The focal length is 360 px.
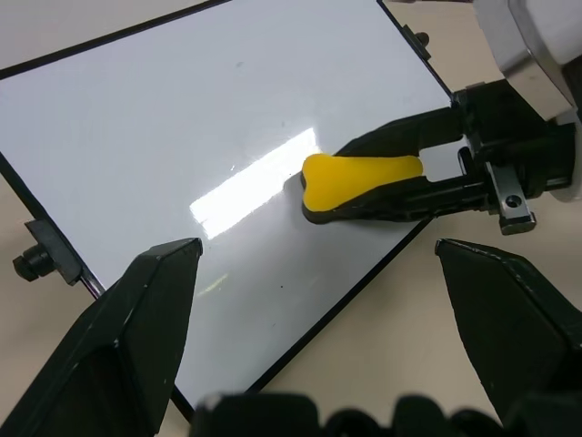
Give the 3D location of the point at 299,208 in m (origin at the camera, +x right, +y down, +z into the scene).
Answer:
(0.005, -0.006, 0.202)

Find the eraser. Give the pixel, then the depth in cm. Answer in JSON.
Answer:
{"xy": [364, 174], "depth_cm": 19.0}

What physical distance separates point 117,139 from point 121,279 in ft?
0.408

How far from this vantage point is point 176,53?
0.650ft

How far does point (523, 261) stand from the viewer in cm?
7.6

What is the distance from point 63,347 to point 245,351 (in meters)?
0.120

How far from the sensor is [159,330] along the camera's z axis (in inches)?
2.81

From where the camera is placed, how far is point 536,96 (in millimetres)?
116

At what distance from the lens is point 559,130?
149 mm

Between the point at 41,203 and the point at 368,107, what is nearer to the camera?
the point at 41,203

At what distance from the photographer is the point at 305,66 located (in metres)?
0.231

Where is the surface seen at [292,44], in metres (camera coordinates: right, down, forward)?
(0.001, -0.114, 0.232)

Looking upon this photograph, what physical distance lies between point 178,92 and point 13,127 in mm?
77

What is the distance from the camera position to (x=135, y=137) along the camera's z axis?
0.577 ft

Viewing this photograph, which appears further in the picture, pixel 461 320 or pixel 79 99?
pixel 79 99

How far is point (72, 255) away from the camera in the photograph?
145 millimetres

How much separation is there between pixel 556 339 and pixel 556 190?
136mm

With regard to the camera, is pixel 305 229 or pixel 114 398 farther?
pixel 305 229
